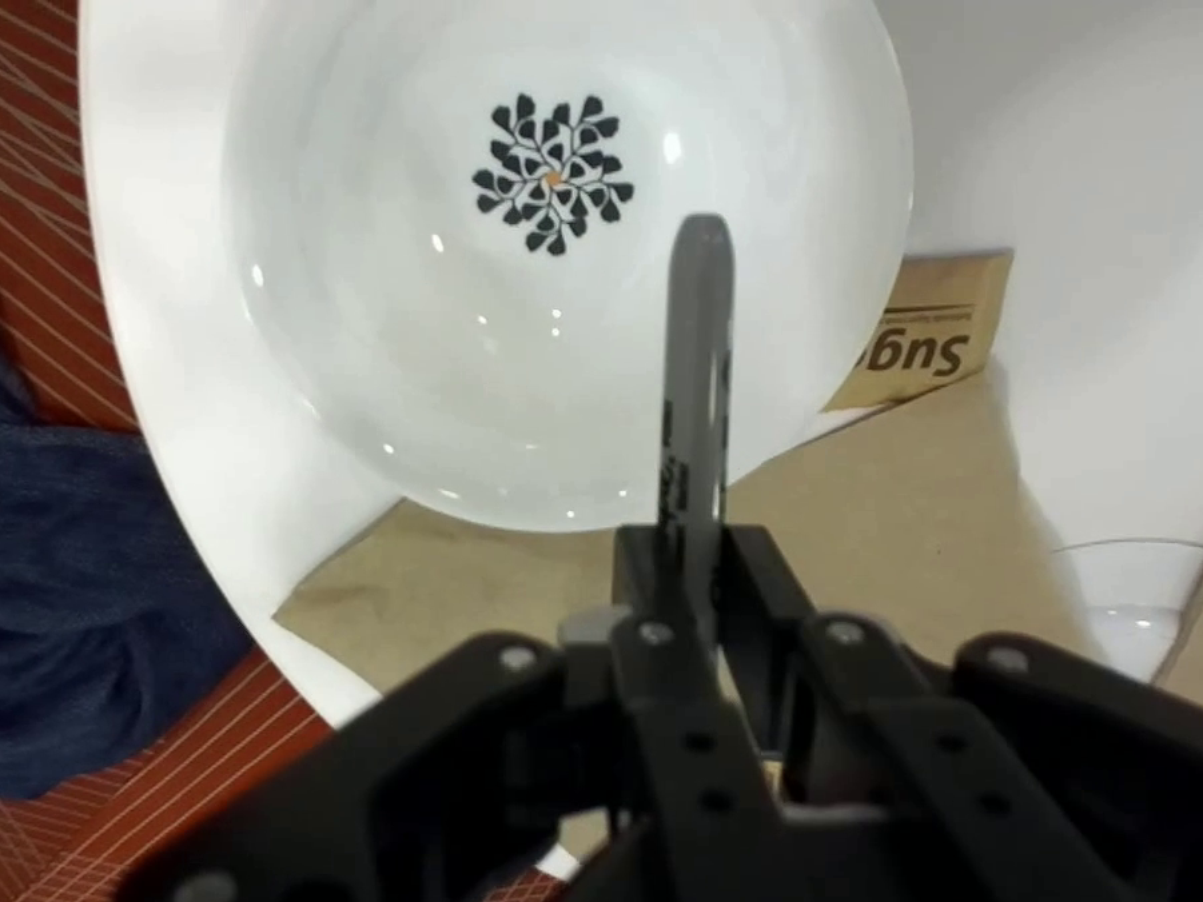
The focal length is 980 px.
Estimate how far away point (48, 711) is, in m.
0.645
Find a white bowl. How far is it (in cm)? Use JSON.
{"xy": [484, 144], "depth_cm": 26.0}
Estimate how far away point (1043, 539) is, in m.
0.331
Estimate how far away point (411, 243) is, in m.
0.263
